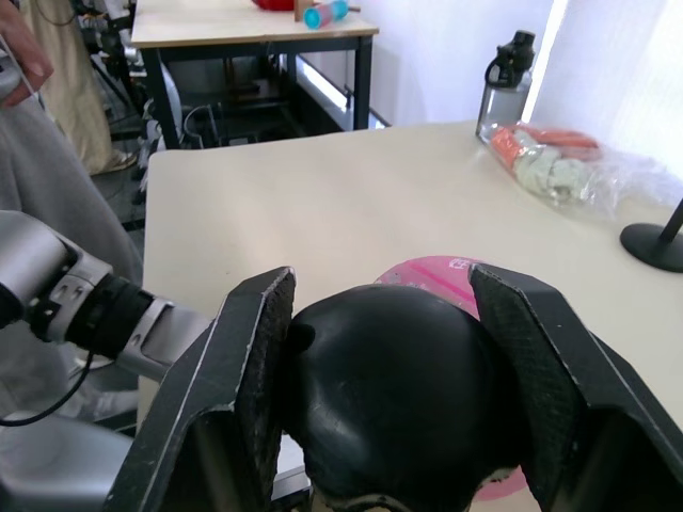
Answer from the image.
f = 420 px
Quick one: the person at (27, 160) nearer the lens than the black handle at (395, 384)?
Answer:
No
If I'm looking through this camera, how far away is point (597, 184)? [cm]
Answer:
60.5 cm
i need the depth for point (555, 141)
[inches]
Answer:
28.1 in
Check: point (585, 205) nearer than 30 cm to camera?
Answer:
No
